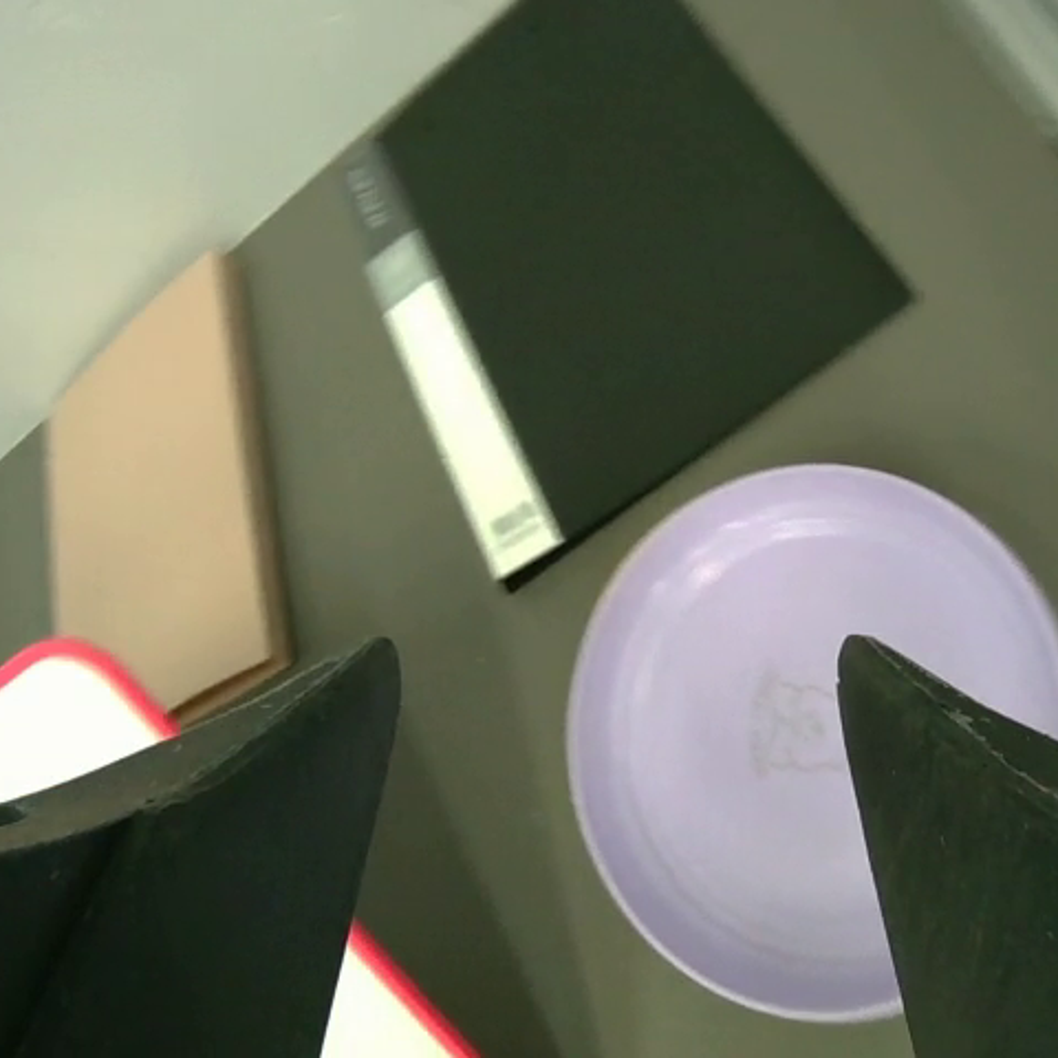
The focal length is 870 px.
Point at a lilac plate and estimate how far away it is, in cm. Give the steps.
Position in the image: (710, 776)
Opposite edges: (651, 943), (955, 507)
Size in pixels = √((955 - 651)² + (943 - 507)²) = 532 px
Physical size ≈ 20.3 cm
Distance = focal length × physical size / size in pixels = 870 × 20.3 / 532 = 33.2 cm
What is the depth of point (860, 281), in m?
0.386
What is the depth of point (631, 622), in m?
0.382
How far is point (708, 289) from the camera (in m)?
0.419
